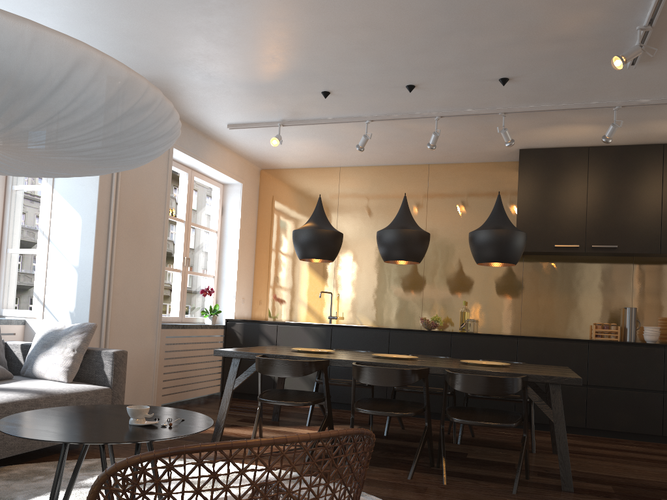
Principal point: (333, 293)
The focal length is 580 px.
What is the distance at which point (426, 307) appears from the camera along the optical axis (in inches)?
257

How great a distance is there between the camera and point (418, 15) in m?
3.44

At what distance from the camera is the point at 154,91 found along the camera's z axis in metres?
1.76

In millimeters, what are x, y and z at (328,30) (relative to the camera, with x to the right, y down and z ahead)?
(-31, -1680, 3677)

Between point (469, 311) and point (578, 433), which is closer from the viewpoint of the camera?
point (578, 433)

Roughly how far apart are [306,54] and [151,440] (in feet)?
9.74

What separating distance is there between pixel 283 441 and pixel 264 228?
20.5ft

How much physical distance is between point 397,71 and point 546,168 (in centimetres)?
230

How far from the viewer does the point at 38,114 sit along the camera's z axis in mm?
1636

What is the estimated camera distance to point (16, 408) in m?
3.18

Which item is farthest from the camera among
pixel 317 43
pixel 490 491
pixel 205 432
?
pixel 205 432

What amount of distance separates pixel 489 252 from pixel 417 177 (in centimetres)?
280

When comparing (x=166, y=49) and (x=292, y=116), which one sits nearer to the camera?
(x=166, y=49)

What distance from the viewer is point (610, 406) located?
5262 millimetres

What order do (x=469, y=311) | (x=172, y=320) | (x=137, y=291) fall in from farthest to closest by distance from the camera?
(x=469, y=311) → (x=172, y=320) → (x=137, y=291)

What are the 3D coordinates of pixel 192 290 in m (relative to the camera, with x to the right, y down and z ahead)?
(-12.83, -0.24, 52.39)

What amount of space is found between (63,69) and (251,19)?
2382 mm

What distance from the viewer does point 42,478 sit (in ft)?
10.1

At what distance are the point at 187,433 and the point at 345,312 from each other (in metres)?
4.65

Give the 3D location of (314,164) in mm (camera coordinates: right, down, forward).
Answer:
(-230, -1547, 6907)

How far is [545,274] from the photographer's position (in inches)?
243

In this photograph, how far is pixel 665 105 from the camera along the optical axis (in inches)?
180

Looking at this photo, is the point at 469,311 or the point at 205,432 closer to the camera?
the point at 205,432
